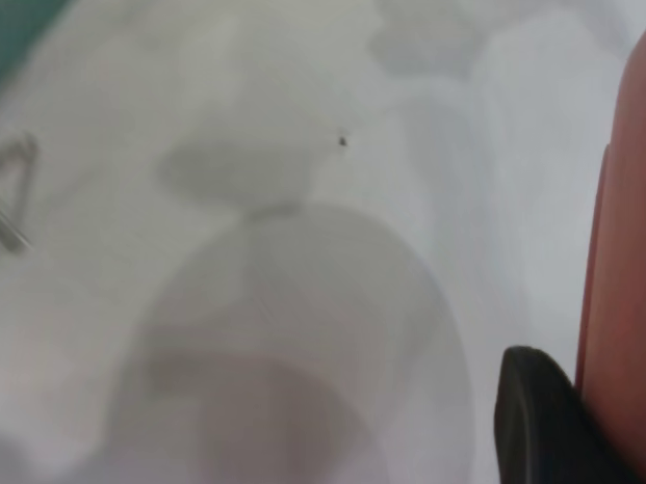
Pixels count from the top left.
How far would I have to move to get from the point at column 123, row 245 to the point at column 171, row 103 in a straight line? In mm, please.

around 68 mm

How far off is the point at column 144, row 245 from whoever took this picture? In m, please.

around 0.253 m

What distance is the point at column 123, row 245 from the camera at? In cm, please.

around 24.9 cm

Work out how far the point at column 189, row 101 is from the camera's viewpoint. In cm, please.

around 28.1 cm

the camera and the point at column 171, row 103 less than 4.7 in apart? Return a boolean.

false

